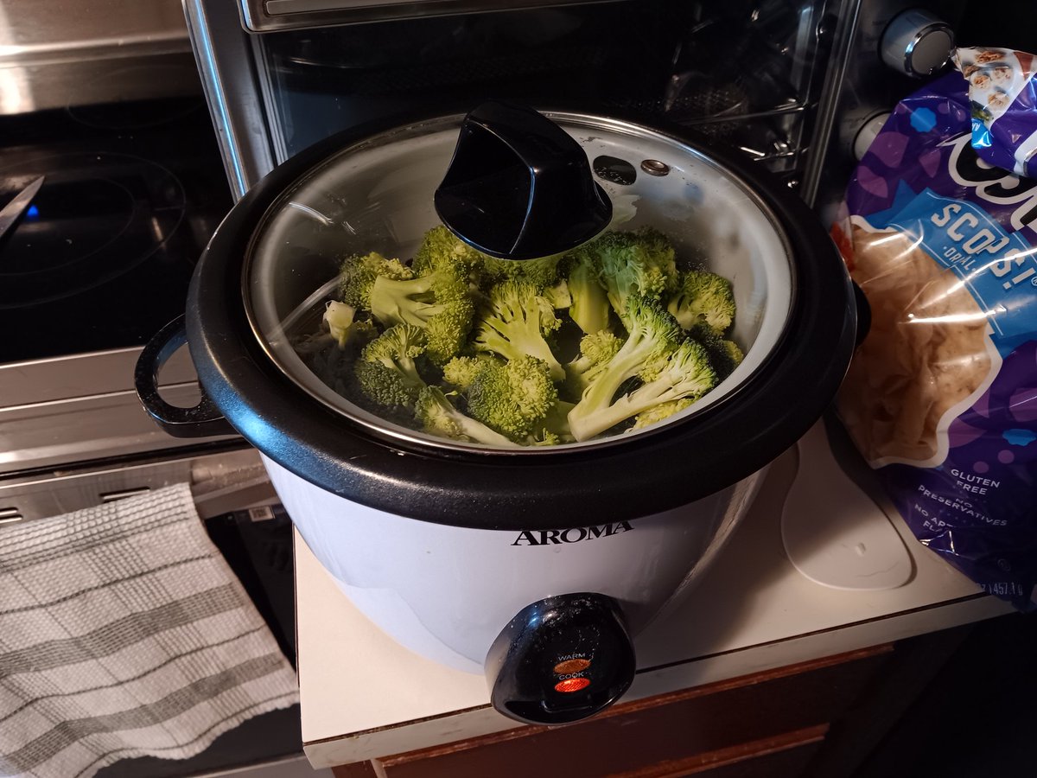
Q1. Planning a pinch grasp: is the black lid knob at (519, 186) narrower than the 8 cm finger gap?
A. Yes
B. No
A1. A.

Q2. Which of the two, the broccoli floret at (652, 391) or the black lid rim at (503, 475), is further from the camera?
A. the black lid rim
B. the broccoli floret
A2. B.

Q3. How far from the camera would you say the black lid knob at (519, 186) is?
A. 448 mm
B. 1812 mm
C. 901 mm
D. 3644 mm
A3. A.

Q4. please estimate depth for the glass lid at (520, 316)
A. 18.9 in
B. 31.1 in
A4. A.

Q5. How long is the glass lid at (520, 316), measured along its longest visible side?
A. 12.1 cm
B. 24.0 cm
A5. B.

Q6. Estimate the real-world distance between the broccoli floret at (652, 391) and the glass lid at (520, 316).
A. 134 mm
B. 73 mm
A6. B.

